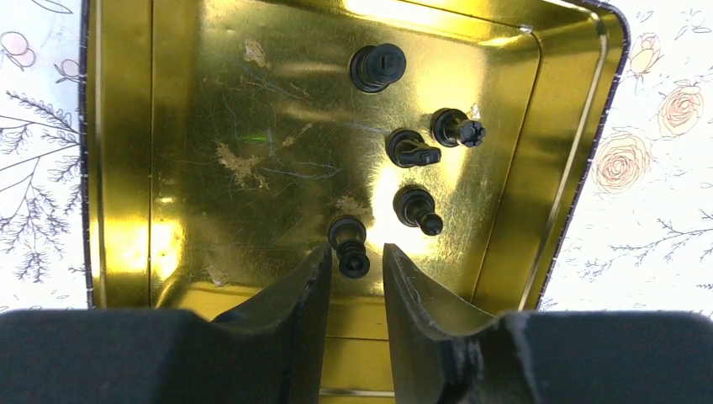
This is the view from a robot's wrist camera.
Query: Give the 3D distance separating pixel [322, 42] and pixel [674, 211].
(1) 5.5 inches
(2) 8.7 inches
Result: 2
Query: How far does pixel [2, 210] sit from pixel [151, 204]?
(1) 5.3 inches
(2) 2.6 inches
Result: 2
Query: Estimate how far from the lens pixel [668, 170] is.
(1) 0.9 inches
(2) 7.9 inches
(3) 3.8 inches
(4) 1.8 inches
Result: 2
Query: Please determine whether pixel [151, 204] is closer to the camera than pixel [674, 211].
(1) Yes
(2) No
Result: 1
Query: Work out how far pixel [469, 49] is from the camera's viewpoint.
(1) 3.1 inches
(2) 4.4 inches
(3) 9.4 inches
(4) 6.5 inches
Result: 4
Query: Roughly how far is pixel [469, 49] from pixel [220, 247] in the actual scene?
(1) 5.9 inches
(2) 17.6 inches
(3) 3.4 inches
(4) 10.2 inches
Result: 1
